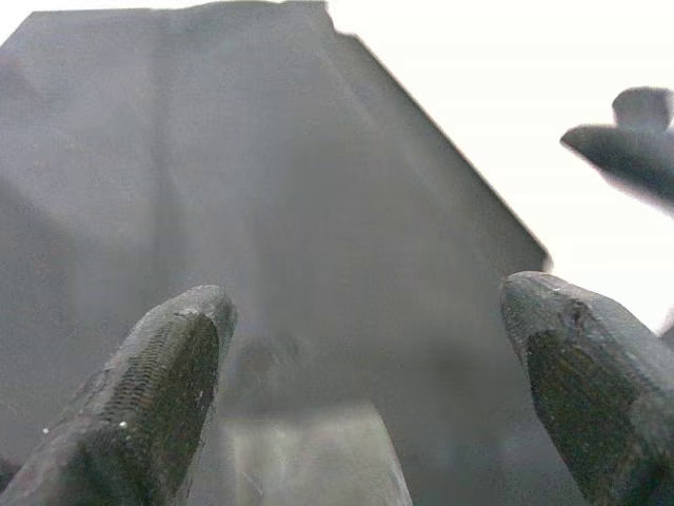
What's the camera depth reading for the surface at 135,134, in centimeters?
31.5 cm
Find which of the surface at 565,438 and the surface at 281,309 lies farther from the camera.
the surface at 281,309
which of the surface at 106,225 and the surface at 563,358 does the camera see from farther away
the surface at 106,225
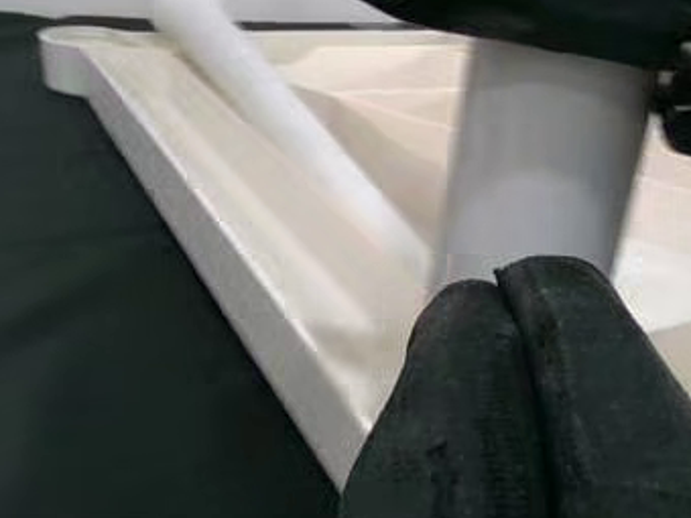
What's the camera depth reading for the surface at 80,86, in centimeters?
44.7 cm
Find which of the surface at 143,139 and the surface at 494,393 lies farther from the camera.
the surface at 143,139
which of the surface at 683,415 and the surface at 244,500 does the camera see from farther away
the surface at 244,500
